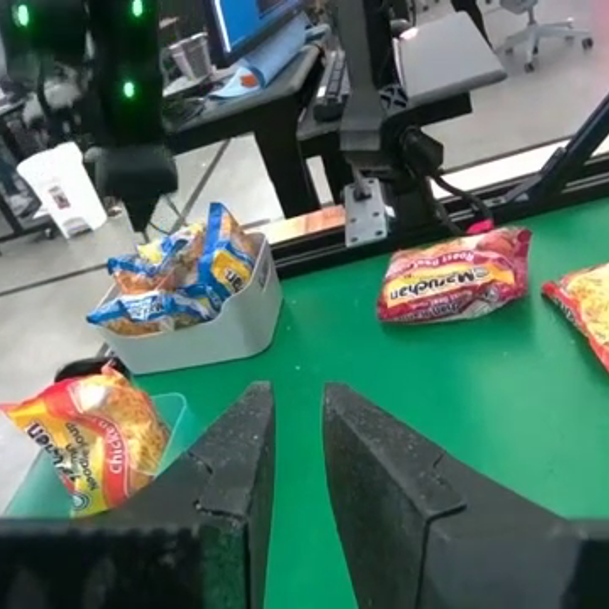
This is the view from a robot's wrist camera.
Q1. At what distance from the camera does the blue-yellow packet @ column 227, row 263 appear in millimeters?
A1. 528 mm

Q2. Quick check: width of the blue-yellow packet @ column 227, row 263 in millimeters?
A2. 55 mm

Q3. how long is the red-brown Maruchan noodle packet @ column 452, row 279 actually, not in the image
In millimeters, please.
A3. 134 mm

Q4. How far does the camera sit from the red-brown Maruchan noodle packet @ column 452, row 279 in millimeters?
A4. 492 mm

